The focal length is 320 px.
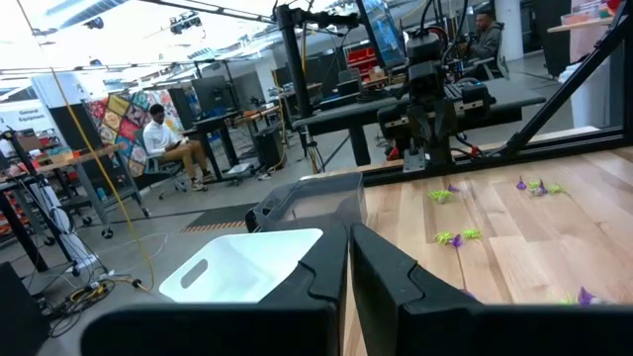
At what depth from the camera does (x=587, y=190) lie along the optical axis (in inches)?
19.64

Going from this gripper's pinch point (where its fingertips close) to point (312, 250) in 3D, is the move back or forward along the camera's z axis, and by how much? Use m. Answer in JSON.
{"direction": "back", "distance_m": 0.027}

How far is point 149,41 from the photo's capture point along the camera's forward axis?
508.6cm

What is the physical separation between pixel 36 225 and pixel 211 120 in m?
2.215

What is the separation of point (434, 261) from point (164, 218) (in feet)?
13.372

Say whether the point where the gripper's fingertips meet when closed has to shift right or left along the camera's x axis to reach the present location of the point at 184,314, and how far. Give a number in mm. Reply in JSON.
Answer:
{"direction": "left", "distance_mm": 25}

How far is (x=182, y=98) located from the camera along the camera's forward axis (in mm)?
4738

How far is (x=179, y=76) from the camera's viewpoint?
5337 mm

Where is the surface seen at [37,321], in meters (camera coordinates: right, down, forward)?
(-1.837, 0.916, 2.065)

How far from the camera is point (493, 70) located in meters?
3.276

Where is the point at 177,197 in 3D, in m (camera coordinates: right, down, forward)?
(-2.084, 0.237, 4.695)

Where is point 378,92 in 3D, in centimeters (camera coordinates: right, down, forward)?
(21.3, -32.1, 115.7)

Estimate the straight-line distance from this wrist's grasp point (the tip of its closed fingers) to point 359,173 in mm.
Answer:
534

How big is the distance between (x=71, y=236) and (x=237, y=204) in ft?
5.163

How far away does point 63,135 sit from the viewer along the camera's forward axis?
149.16 inches

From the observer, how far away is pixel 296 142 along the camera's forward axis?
5605 mm

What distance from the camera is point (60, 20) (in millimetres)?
4422

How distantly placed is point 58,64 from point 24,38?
1.500 ft

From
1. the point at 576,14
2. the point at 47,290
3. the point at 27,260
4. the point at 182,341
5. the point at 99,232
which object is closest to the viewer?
the point at 182,341

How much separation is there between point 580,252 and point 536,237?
0.172 feet

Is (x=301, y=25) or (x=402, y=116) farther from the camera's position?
(x=301, y=25)

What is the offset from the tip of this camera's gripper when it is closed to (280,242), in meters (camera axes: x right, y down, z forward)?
(-0.067, 0.071, 0.360)

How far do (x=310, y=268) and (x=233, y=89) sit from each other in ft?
15.826

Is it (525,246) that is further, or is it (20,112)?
(20,112)

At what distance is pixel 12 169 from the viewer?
110.83 inches

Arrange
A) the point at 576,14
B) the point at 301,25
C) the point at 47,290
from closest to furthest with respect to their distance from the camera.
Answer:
the point at 301,25 < the point at 576,14 < the point at 47,290

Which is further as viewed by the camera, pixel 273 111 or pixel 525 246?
pixel 273 111
